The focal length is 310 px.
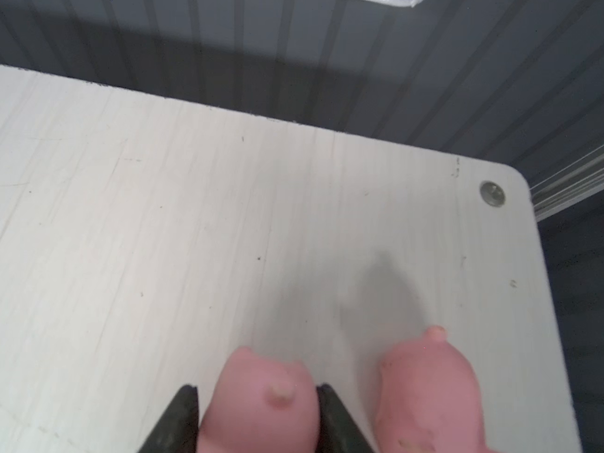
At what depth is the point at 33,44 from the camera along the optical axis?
0.413m

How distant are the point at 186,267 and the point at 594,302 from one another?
607mm

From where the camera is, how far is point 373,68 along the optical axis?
1.364 feet

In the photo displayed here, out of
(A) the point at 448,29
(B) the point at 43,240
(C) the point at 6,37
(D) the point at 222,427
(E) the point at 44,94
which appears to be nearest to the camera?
(D) the point at 222,427

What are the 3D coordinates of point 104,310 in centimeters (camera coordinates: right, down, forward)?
(-7.8, 3.1, 11.4)

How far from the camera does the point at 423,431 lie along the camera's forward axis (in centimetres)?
9.9

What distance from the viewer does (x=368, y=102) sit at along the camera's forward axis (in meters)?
0.465

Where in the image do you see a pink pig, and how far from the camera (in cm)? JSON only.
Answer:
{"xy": [257, 429], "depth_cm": 7.7}

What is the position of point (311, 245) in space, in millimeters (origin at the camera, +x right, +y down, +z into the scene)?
(3, 8, 141)

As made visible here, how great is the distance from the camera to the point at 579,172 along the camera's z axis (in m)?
0.544

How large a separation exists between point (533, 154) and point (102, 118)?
23.42 inches

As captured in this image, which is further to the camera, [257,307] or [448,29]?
[448,29]

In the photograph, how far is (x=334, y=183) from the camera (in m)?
0.156

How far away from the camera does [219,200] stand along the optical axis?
0.141 m

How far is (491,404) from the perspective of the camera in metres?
0.131

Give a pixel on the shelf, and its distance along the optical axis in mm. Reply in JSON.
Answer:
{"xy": [69, 240], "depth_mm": 120}

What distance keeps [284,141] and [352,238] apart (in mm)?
57

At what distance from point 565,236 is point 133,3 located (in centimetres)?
71.8

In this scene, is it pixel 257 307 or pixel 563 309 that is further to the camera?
pixel 563 309
